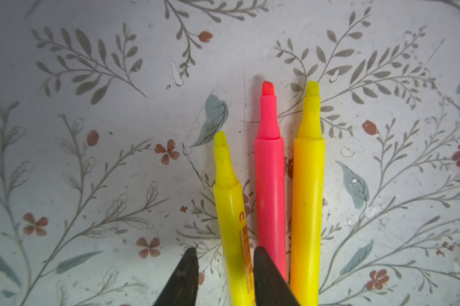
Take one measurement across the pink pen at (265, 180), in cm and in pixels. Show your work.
Physical span: about 1.5 cm
Edge pixels: (255, 181), (284, 180)
Span in the image = sqrt((284 - 255)^2 + (181 - 180)^2) = 29 px
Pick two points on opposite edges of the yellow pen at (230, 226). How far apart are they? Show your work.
Physical span: about 1.4 cm
Edge pixels: (219, 228), (246, 224)
Span in the image = sqrt((246 - 219)^2 + (228 - 224)^2) = 27 px
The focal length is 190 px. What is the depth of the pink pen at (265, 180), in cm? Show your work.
Depth = focal length * physical span / span in the image = 190 * 1.5 / 29 = 9.8 cm
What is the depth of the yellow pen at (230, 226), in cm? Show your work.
Depth = focal length * physical span / span in the image = 190 * 1.4 / 27 = 9.9 cm
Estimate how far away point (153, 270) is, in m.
0.112
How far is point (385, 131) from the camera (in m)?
0.105
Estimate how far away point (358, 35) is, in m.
0.096
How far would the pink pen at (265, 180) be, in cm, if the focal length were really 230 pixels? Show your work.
Depth = focal length * physical span / span in the image = 230 * 1.5 / 29 = 11.9 cm
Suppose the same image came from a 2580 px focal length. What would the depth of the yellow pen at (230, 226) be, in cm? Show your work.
Depth = focal length * physical span / span in the image = 2580 * 1.4 / 27 = 133.8 cm
